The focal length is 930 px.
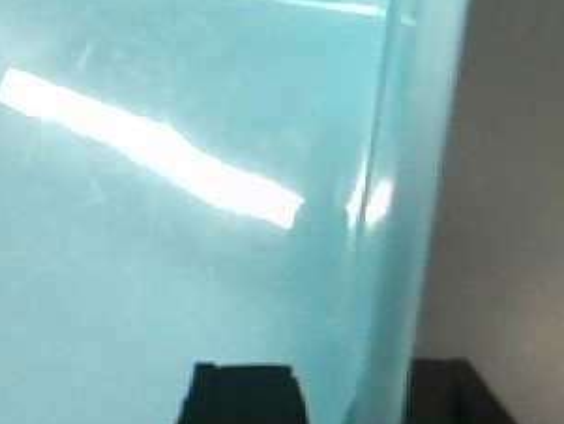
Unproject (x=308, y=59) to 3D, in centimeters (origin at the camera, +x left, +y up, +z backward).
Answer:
(-0.6, 3.5, -21.1)

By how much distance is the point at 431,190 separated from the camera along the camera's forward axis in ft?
0.344

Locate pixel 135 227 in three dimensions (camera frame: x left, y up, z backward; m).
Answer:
(0.033, -0.004, -0.209)

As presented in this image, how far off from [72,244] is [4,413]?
39mm

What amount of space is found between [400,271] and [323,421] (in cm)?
10.2

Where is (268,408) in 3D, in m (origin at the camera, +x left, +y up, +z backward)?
(0.001, -0.021, -0.099)

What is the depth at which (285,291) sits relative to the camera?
0.206 m

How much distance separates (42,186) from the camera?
0.690ft

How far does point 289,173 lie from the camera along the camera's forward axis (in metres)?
0.209

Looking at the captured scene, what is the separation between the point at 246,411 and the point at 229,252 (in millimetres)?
111

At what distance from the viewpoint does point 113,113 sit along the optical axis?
0.689 feet

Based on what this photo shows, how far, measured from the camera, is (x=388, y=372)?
100mm

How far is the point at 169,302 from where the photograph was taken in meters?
0.208

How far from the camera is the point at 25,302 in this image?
0.209m

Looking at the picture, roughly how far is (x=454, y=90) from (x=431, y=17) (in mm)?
145

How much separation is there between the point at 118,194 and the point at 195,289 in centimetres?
2.8

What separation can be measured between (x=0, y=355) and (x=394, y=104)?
102mm

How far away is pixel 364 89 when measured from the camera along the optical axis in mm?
210

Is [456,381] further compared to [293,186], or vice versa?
[293,186]
